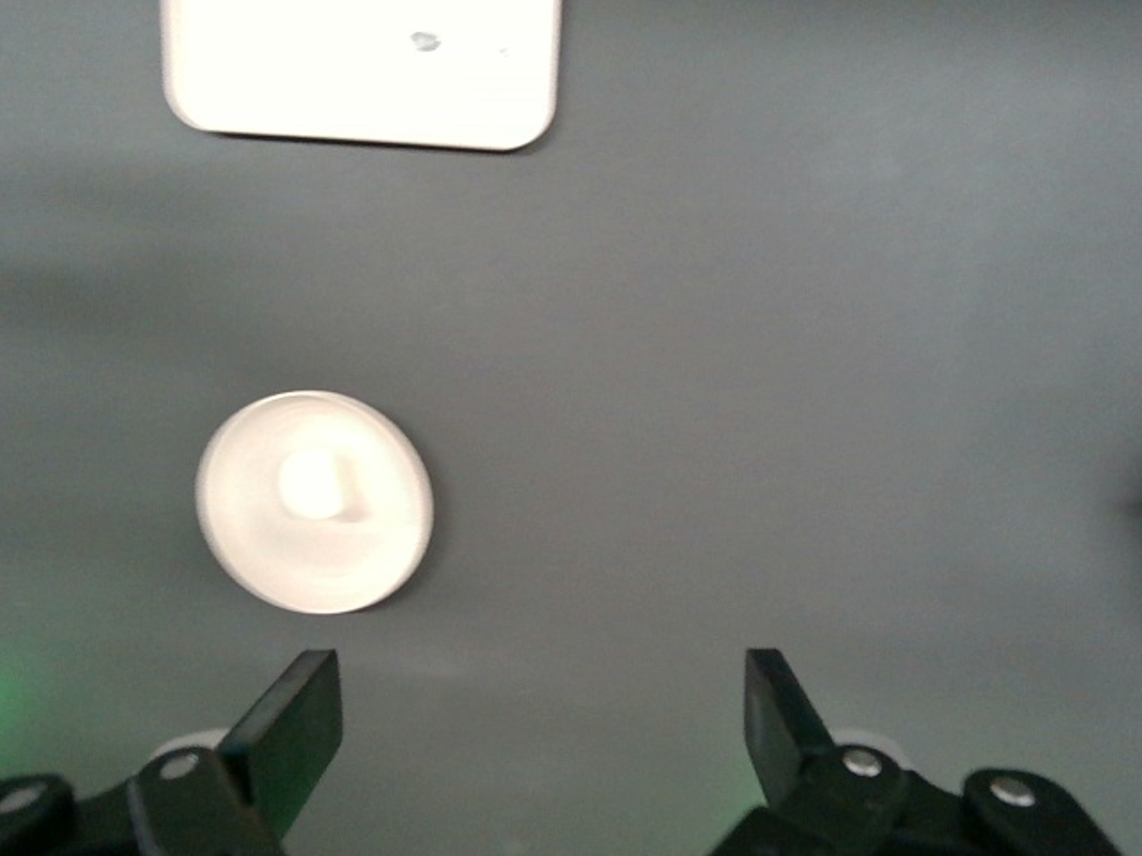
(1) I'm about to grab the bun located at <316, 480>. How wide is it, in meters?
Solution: ~0.202 meters
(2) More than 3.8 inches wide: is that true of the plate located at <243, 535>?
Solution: Yep
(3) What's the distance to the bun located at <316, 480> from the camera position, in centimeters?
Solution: ~57.6 centimeters
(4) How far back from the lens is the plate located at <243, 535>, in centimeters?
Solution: ~60.7 centimeters
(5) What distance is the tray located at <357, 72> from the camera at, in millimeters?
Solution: ~539 millimeters
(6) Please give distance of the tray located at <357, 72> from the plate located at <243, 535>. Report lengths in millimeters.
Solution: ~400 millimeters
